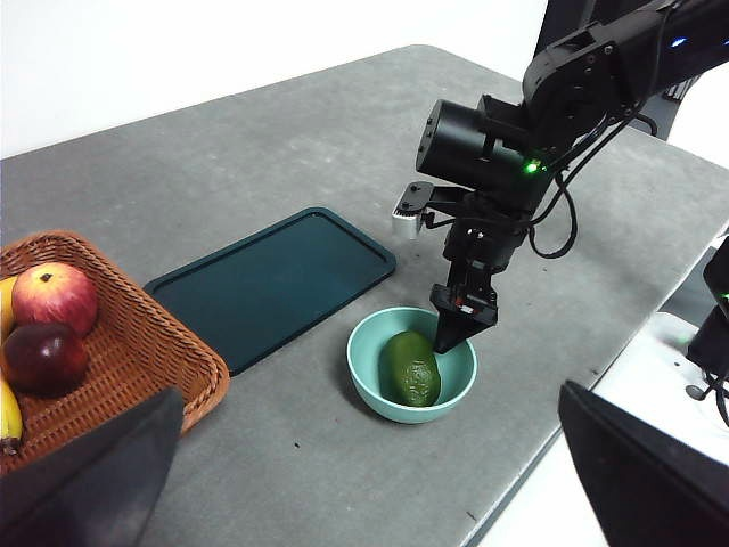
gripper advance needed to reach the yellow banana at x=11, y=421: 23.8 centimetres
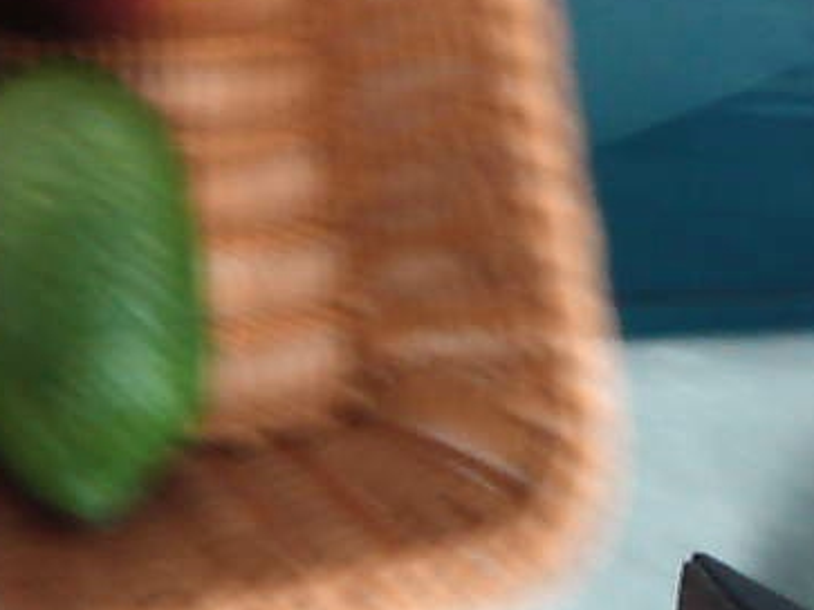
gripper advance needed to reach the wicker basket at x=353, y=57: 14.7 centimetres
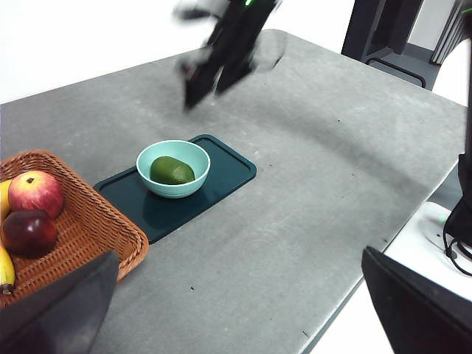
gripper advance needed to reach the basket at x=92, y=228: 33.1 centimetres
